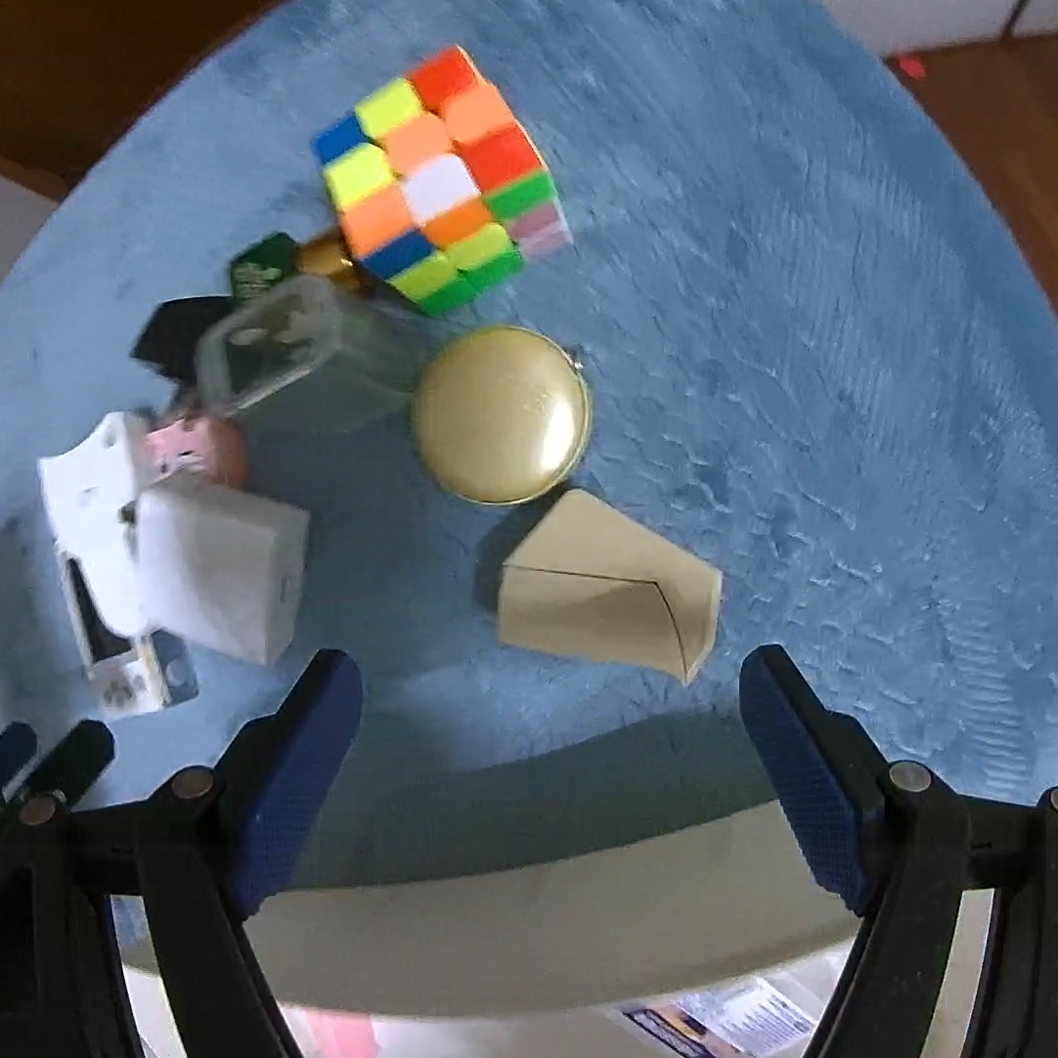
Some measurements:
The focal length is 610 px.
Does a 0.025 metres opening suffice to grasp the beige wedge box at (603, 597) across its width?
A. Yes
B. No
B.

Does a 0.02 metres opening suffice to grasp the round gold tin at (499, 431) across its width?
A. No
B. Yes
A.

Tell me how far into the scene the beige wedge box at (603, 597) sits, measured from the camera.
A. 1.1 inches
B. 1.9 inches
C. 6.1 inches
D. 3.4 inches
C.

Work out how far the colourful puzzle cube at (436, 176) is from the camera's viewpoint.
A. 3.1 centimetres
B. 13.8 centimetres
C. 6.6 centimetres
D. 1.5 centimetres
B.

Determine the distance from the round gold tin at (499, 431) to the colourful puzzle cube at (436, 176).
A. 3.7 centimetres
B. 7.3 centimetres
B.

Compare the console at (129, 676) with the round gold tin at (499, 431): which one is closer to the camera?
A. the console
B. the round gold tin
B.

